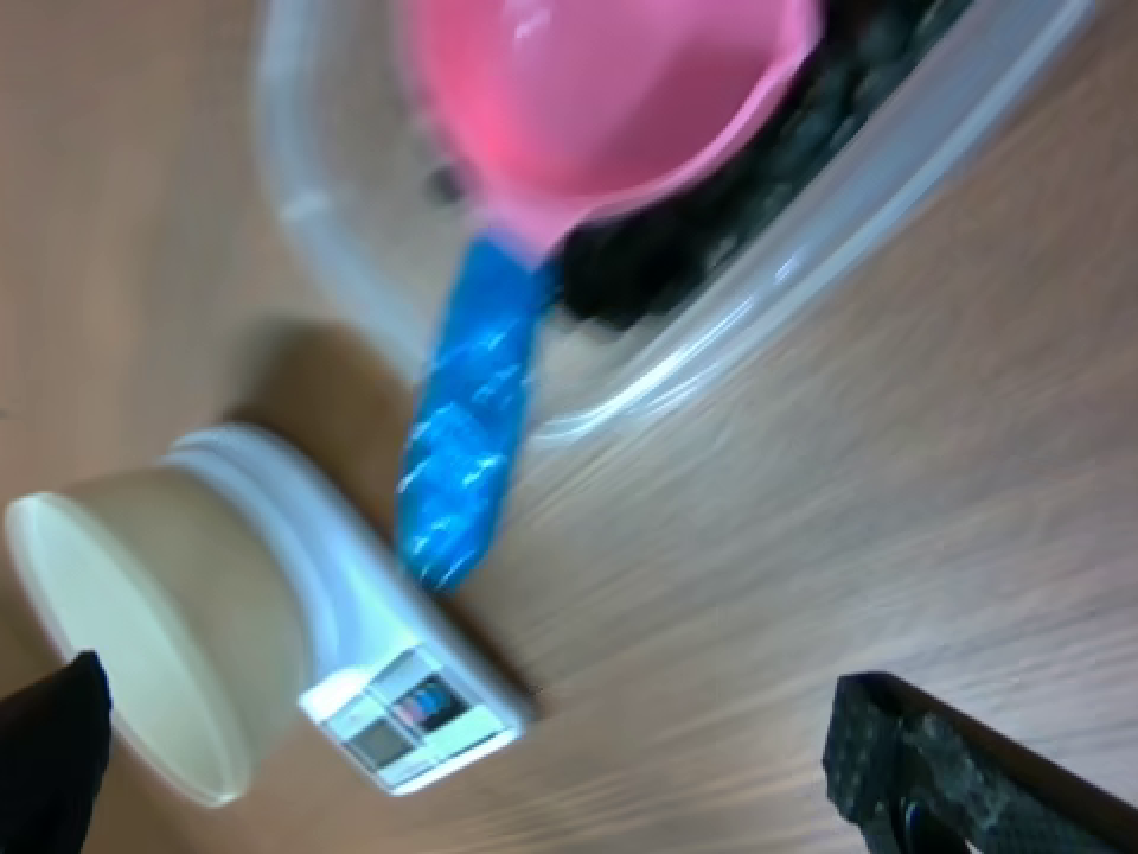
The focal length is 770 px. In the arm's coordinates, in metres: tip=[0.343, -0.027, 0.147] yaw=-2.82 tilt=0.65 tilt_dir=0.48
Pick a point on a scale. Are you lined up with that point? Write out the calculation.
Scale: at (411, 703)
Where the gripper would land, going straight down: (825, 337)
Gap right in the picture: about -0.143 m
Gap up in the picture: about -0.227 m
Picture right, in the arm's axes = (cos(yaw), sin(yaw)) = (cos(-2.82), sin(-2.82)) = (-0.949, -0.316)
Picture up, in the arm's axes = (-sin(yaw), cos(yaw)) = (0.316, -0.949)
Move = gap right * picture right + gap up * picture up = -0.143 * (-0.949, -0.316) + (-0.227) * (0.316, -0.949) = (0.064, 0.261) m
Target = tip + move = (0.343, -0.027) + (0.064, 0.261) = (0.407, 0.234) m
Length of the move = sqrt(0.064^2 + 0.261^2) = 0.269 m
Lined up (within 0.02 m)? 0.269 >= 0.02, so no
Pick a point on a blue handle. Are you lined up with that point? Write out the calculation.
Blue handle: at (470, 418)
Where the gripper would land, going straight down: (825, 337)
Gap right in the picture: about -0.057 m
Gap up in the picture: about -0.009 m
Picture right, in the arm's axes = (cos(yaw), sin(yaw)) = (cos(-2.82), sin(-2.82)) = (-0.949, -0.316)
Picture up, in the arm's axes = (-sin(yaw), cos(yaw)) = (0.316, -0.949)
Move = gap right * picture right + gap up * picture up = -0.057 * (-0.949, -0.316) + (-0.009) * (0.316, -0.949) = (0.051, 0.027) m
Target = tip + move = (0.343, -0.027) + (0.051, 0.027) = (0.394, 0.000) m
Length of the move = sqrt(0.051^2 + 0.027^2) = 0.058 m
Lined up (within 0.02 m)? 0.058 >= 0.02, so no
